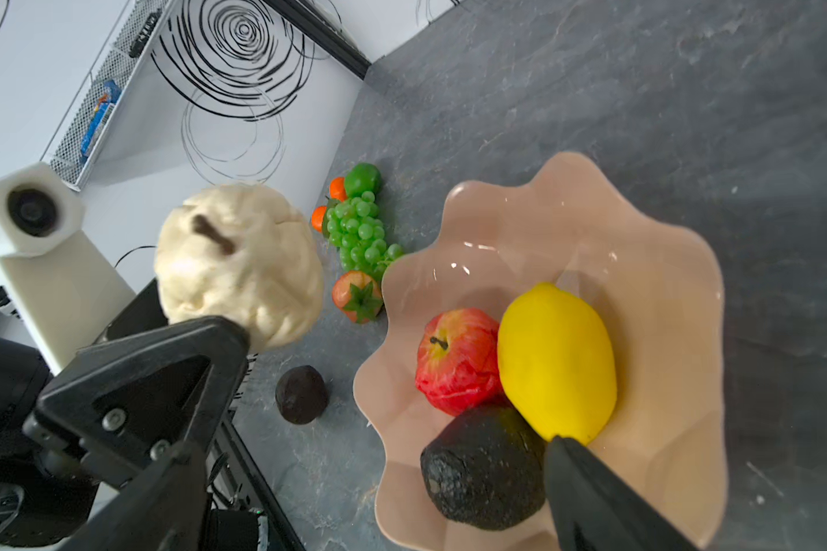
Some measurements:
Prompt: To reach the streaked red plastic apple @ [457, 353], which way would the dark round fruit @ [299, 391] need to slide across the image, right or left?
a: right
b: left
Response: a

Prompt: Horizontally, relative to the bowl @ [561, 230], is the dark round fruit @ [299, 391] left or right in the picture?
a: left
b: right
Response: a

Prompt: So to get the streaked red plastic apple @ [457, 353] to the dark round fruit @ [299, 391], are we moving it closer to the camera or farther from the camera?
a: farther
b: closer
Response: a

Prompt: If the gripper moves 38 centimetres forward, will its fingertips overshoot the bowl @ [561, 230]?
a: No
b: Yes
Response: b

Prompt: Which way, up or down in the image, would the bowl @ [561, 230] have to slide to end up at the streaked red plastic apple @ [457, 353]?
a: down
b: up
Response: a

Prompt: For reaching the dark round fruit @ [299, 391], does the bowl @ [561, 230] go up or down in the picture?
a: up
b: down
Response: b

